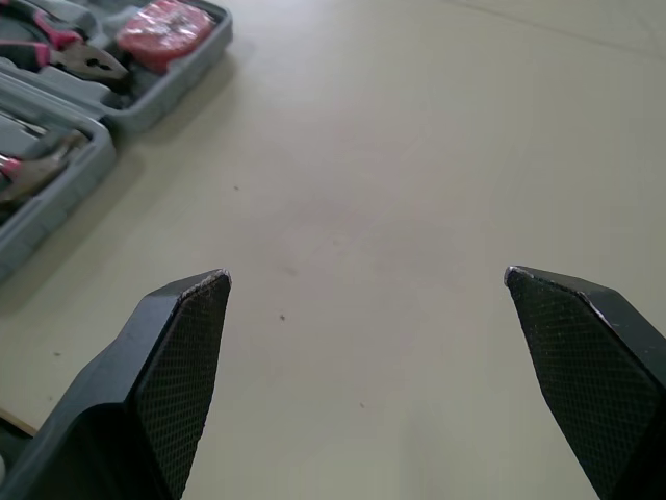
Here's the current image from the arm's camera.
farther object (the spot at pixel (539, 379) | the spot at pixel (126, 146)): The spot at pixel (126, 146)
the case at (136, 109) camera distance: 0.244 meters
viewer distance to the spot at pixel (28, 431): 0.179 meters
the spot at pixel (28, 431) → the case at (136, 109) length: 0.179 meters
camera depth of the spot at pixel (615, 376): 0.064 meters
